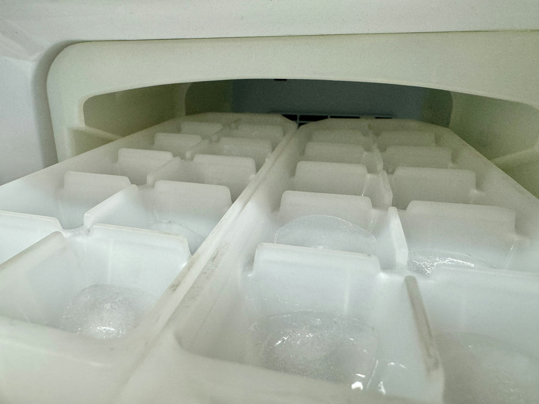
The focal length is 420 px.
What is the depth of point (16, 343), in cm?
6.3
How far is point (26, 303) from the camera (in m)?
0.078
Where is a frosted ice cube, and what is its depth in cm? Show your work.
Location: (315, 347)
Edge pixels: (250, 337), (374, 354)
Size in the image = √((374 - 250)² + (354 - 337)²) = 125 px
Actual size ≈ 2.3 cm
Depth = focal length · actual size / size in the image = 420 · 2.3 / 125 = 7.7 cm
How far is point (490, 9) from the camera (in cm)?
10.2
